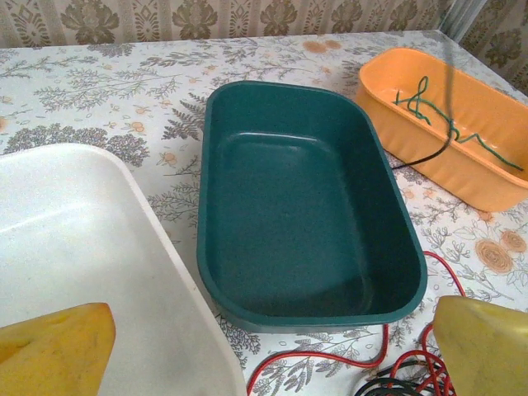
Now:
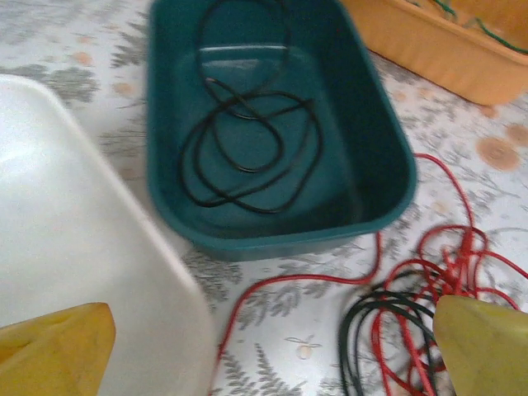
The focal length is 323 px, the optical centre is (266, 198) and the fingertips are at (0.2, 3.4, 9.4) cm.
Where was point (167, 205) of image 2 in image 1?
[208, 269]
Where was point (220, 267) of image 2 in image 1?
[241, 336]
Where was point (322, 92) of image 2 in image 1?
[343, 183]
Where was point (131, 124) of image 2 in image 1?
[173, 191]
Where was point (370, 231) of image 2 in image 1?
[379, 322]
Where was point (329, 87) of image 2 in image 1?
[349, 179]
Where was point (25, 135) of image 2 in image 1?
[88, 192]
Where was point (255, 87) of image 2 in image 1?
[285, 171]
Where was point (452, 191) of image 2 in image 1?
[453, 288]
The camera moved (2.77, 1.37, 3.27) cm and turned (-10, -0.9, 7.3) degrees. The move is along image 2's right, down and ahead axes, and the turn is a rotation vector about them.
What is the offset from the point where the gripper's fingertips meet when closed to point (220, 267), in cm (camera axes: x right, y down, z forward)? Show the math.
Same point in image 1: (241, 336)
Lens distortion: small
Without the rotation = (241, 336) rotated by (10, 0.9, -7.3) degrees = (261, 275)
Disparity in x = 261 − 220 = 41 px
Pixels from centre = 261 − 266 = -5 px
Depth = (focal length × move right − pixels from centre × move ahead) / disparity = (323 × 2.77 − (-5) × 3.27) / 41 = (894.71 − (-16.35)) / 41 = 911.06 / 41 = 22.2 cm
Right of the camera = (x − centre x) × depth / focal length = (220 − 266) × 22.2 / 323 = -3.2 cm
Down from the camera = (y − centre y) × depth / focal length = (267 − 198) × 22.2 / 323 = 4.7 cm
Offset = (right, down, depth) − fingertips = (-3.2, 4.7, 22.2) − (0.2, 3.4, 9.4) = (-3.4, 1.3, 12.8) cm
Would the fingertips close on that exact spot? no
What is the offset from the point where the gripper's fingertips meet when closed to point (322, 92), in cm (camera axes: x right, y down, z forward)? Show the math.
Same point in image 1: (343, 183)
Lens distortion: small
Without the rotation = (343, 183) rotated by (10, 0.9, -7.3) degrees = (344, 115)
Disparity in y = 115 − 92 = 23 px
Pixels from centre = 115 − 198 = -83 px
Depth = (focal length × move down − pixels from centre × move ahead) / disparity = (323 × 1.37 − (-83) × 3.27) / 23 = (442.51 − (-271.41)) / 23 = 713.92 / 23 = 31.0 cm
Right of the camera = (x − centre x) × depth / focal length = (322 − 266) × 31.0 / 323 = 5.4 cm
Down from the camera = (y − centre y) × depth / focal length = (92 − 198) × 31.0 / 323 = -10.2 cm
Offset = (right, down, depth) − fingertips = (5.4, -10.2, 31.0) − (0.2, 3.4, 9.4) = (5.2, -13.6, 21.6) cm
Would the fingertips close on that exact spot? no
